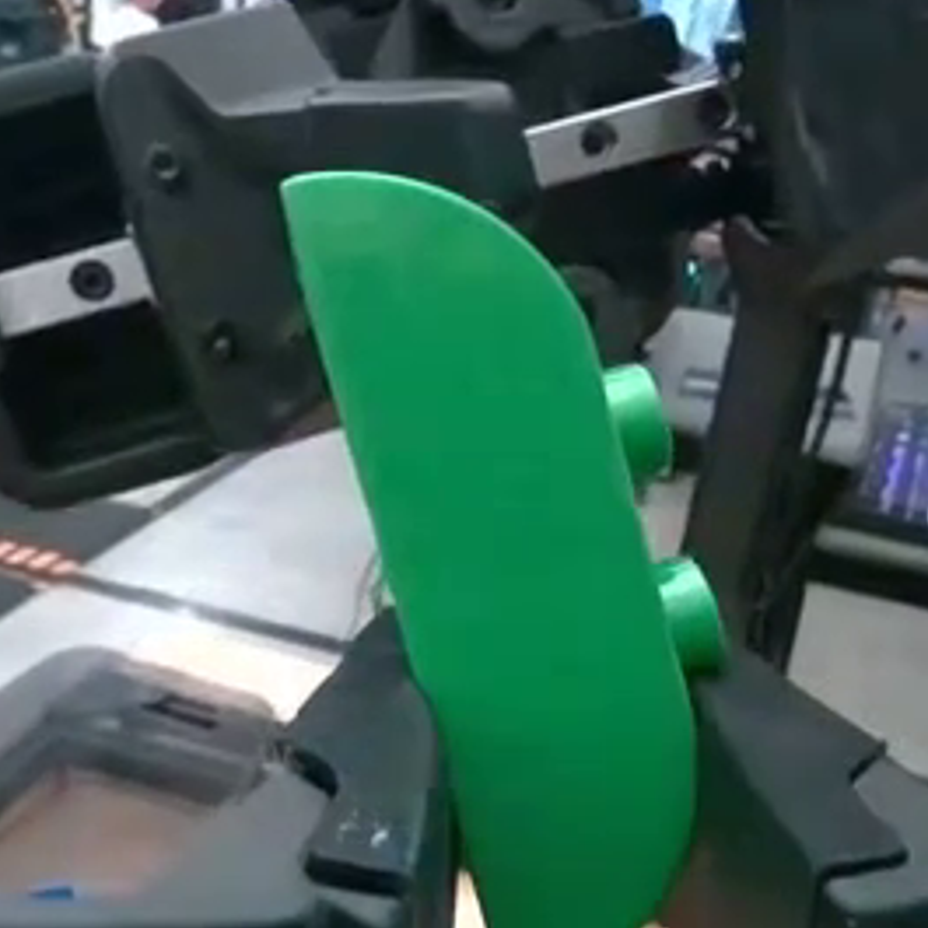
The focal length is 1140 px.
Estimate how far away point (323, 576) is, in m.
3.03
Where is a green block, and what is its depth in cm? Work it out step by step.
Position in the image: (492, 537)
Endpoints: (392, 599), (641, 528)
Size in the image = √((641 − 392)² + (599 − 528)²) = 259 px
Physical size ≈ 2.0 cm
Distance = focal length × physical size / size in the image = 1140 × 2.0 / 259 = 8.8 cm
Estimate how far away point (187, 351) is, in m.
0.16
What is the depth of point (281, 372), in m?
0.16
